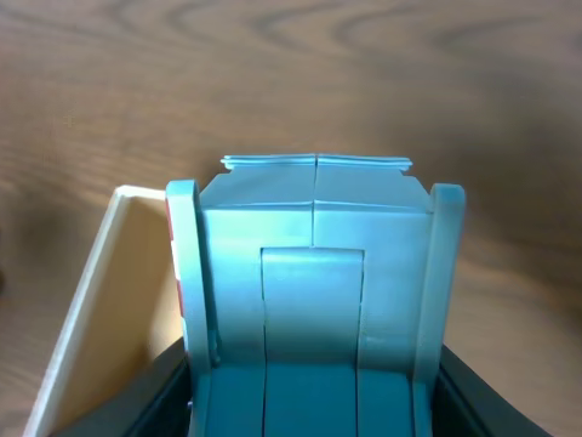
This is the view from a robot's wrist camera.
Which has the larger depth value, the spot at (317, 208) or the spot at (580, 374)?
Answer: the spot at (580, 374)
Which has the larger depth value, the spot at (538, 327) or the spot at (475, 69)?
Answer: the spot at (475, 69)
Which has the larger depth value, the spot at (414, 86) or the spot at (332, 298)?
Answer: the spot at (414, 86)
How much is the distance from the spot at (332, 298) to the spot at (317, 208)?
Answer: 1.7 cm
